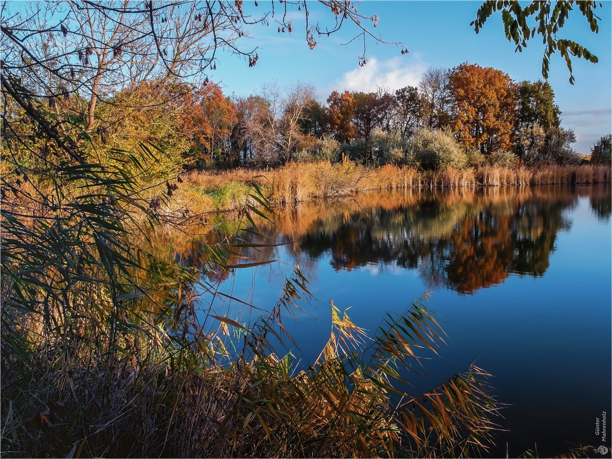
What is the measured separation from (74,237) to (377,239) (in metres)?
10.3

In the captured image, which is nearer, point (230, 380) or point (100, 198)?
point (230, 380)

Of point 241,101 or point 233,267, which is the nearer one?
point 233,267

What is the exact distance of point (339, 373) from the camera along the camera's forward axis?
2840mm

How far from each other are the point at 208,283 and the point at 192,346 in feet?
1.54

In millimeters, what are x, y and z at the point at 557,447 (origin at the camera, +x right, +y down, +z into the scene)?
(1931, 1671, 3453)

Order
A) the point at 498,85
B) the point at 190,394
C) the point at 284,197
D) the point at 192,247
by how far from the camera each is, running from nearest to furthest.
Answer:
the point at 190,394 → the point at 192,247 → the point at 284,197 → the point at 498,85

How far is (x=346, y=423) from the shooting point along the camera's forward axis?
2719 mm

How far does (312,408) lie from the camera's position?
8.98ft

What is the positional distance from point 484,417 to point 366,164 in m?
26.9

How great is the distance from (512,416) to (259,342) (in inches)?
96.0

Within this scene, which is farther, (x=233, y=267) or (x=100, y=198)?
(x=100, y=198)

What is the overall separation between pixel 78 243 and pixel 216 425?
4.02ft

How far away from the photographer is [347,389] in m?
2.72

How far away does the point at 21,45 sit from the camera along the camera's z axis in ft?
7.01

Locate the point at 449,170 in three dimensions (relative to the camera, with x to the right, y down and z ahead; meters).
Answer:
(9.00, -3.71, 28.16)

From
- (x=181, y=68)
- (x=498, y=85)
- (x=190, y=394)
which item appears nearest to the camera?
(x=190, y=394)

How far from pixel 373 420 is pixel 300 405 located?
44 centimetres

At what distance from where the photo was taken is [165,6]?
6.80ft

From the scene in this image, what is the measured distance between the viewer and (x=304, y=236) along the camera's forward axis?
490 inches

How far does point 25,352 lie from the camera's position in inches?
101

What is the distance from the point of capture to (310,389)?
2.89 meters

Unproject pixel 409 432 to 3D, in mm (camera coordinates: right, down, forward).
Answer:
(661, 1302, 2889)
